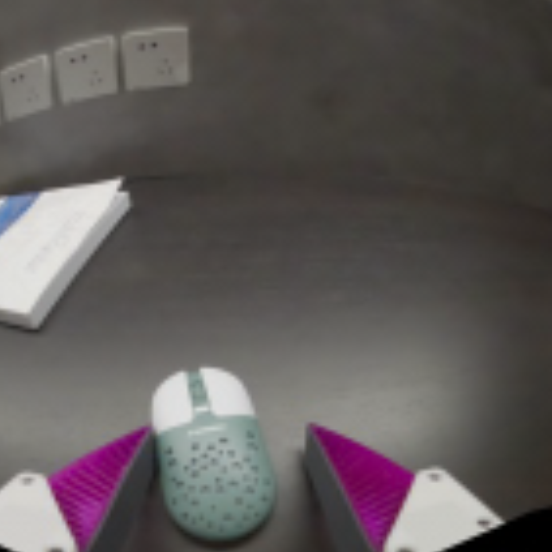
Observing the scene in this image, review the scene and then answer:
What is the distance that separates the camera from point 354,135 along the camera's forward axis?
0.47 metres

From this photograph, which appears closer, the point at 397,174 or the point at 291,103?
the point at 291,103

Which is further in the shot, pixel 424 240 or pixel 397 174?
pixel 397 174

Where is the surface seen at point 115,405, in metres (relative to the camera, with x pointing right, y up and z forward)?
(-0.121, -0.099, 0.229)

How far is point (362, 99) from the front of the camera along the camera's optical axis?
0.43 meters

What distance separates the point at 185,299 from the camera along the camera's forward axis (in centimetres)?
33.0

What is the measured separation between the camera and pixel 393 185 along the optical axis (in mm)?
527

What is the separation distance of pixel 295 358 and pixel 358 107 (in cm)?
36.6

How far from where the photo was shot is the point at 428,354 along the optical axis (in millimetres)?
292

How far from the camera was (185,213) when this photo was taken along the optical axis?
46.4cm

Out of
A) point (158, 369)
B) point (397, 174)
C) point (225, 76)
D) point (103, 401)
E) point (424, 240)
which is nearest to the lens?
point (103, 401)

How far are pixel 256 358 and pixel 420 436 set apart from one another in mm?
151

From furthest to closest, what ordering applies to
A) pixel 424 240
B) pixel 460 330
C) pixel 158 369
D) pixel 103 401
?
pixel 424 240, pixel 460 330, pixel 158 369, pixel 103 401

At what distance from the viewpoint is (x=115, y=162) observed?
0.44 metres

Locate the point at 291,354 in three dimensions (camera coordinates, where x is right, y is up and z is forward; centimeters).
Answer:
(1.4, -6.6, 28.6)

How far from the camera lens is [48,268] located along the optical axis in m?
0.30

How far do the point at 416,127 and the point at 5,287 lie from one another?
0.59 metres

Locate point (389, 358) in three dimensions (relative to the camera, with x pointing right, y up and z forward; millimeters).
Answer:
(102, -70, 287)

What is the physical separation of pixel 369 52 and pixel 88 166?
438mm

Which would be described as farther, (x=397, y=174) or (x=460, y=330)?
(x=397, y=174)

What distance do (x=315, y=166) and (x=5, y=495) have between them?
0.51 m

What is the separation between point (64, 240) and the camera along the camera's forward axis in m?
0.33

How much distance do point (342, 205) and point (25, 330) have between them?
45.4cm
